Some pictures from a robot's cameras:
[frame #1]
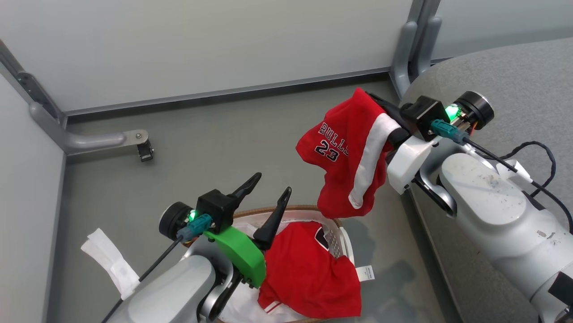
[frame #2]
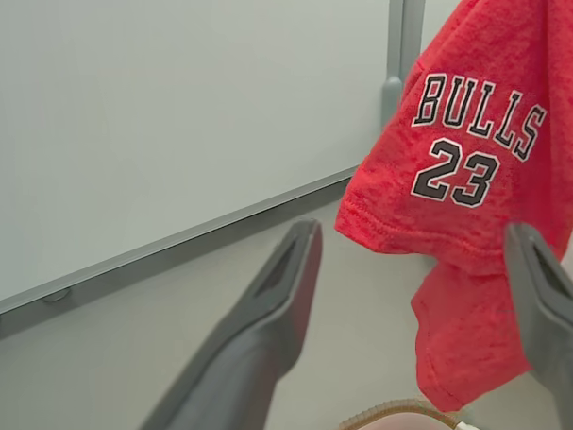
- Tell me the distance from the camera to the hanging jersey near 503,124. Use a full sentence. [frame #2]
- The camera is separated from the hanging jersey near 503,124 by 182 millimeters.
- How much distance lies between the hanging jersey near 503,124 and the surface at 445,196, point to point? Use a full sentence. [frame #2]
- Taking depth into account, the hanging jersey near 503,124 and the surface at 445,196 are 43 millimeters apart.
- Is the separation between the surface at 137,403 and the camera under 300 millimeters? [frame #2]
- No.
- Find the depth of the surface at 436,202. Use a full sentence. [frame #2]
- The range from the camera to the surface at 436,202 is 212 millimeters.
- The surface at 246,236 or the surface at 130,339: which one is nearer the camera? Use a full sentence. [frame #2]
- Of the surface at 246,236 and the surface at 130,339, nearest the camera position is the surface at 130,339.
